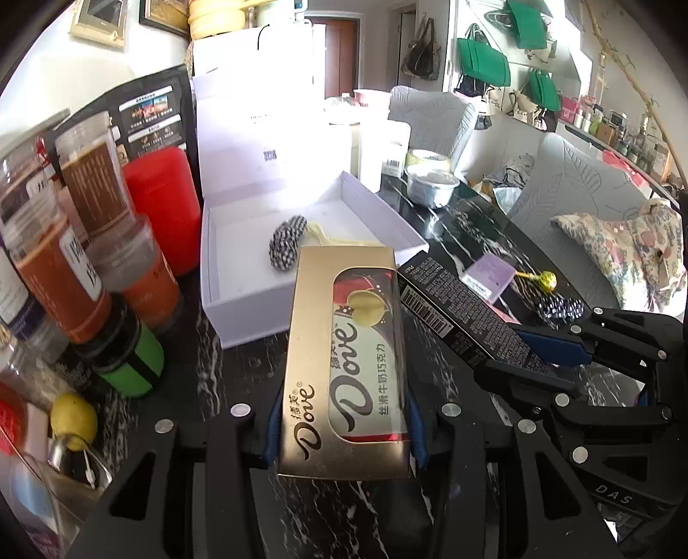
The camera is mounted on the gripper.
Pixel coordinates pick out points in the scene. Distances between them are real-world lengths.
Pixel column 456, row 138 and pixel column 213, row 128 sit about 57.0 cm from each other.
Pixel column 336, row 264 lies at a distance from pixel column 528, row 272 of about 34.7 cm.
The depth at pixel column 528, row 272 is 32.1 cm.
Judging by eye, pixel column 336, row 264 is 11.4 cm from the camera.
Of pixel column 236, row 498 and pixel column 522, row 156, the lower depth value goes to pixel column 236, row 498.
Taking pixel column 507, row 282 as the reference, pixel column 456, row 138 is farther away by 27.4 cm.
The distance between the lens and pixel column 213, row 128 is 33.4 cm.
